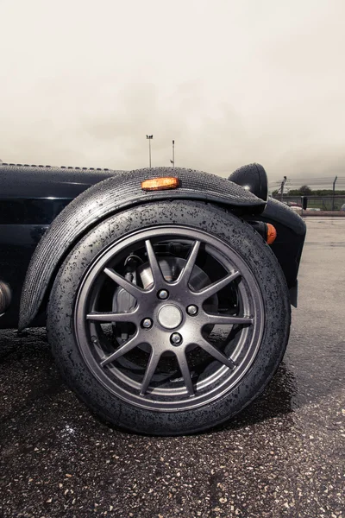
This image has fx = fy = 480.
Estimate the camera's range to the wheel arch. 111.7cm.
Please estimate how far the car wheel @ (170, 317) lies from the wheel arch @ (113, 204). 29.2cm.
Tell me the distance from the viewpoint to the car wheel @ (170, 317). 112.1cm.
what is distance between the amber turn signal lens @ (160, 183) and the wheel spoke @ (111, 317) 32.9cm.
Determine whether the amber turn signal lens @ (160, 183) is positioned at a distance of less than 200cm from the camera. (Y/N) Y.
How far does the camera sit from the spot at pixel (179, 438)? 112.0cm.
